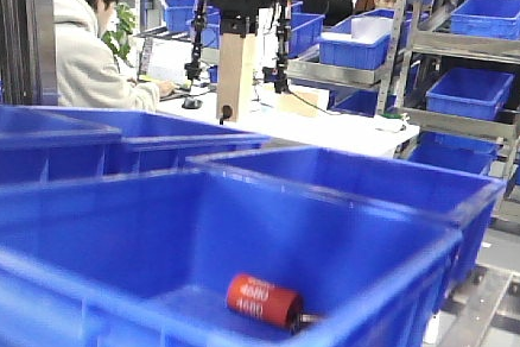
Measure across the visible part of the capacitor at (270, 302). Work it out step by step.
Real size ~ 4.7 cm
Endpoints: (264, 322), (277, 285)
Size in the image = sqrt((277 - 264)**2 + (322 - 285)**2) = 39 px
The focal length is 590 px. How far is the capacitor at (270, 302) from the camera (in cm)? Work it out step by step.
Depth = focal length * real size / size in the image = 590 * 4.7 / 39 = 71.1 cm
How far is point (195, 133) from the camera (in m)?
1.25
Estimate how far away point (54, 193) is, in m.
0.53
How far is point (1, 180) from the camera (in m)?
0.66
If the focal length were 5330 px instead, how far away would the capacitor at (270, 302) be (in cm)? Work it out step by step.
Depth = focal length * real size / size in the image = 5330 * 4.7 / 39 = 642.3 cm
